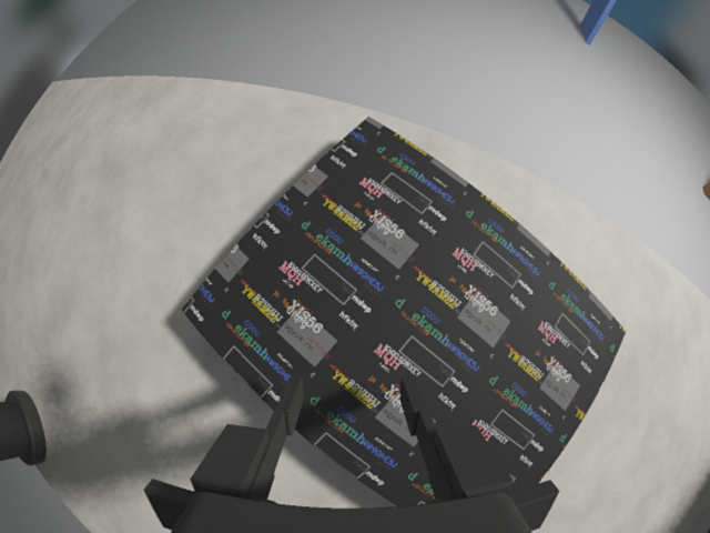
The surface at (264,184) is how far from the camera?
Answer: 21.0cm
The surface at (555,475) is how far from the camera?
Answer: 14.7cm
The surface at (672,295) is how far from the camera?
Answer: 17.4cm
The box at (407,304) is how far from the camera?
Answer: 16.0cm
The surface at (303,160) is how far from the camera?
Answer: 21.4cm
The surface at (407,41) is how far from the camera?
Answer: 140.1cm
